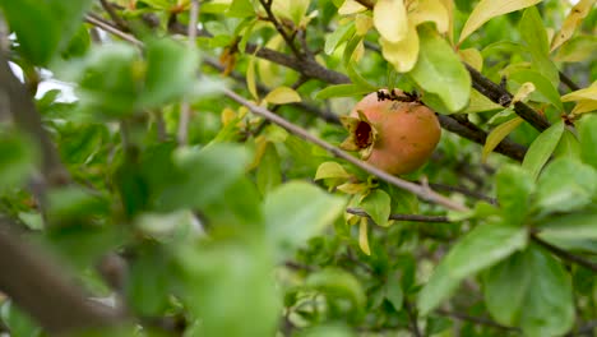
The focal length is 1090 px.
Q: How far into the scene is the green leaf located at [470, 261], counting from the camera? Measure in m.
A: 0.649 metres
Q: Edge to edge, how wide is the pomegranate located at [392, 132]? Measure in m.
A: 0.067 metres
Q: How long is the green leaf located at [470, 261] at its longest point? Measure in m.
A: 0.078 metres
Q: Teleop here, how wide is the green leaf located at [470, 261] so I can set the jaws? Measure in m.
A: 0.021 metres
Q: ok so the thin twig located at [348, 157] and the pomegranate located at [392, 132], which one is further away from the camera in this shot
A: the pomegranate
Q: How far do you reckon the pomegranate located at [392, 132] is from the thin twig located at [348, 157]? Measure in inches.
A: 8.8 inches
